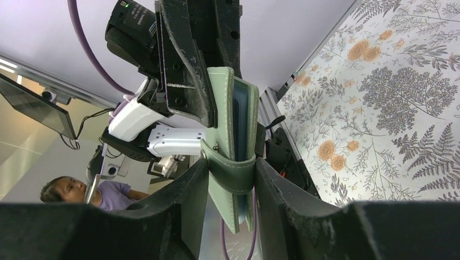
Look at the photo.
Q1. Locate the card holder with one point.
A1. (223, 108)

